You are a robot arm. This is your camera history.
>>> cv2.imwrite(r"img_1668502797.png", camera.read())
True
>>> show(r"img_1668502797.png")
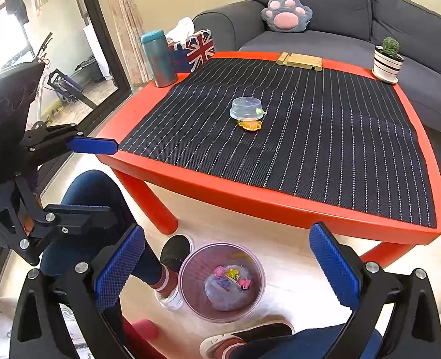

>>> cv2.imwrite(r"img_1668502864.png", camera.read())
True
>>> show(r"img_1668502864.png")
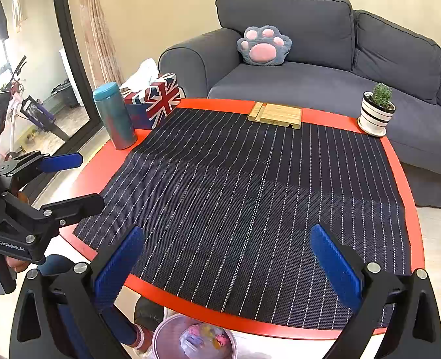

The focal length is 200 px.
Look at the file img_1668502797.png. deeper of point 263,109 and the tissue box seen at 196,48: tissue box seen at 196,48
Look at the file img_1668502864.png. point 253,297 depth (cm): 21.5
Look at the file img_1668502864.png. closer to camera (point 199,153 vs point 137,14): point 199,153
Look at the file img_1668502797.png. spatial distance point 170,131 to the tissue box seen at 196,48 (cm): 32.4
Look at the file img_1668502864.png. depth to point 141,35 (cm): 100.0
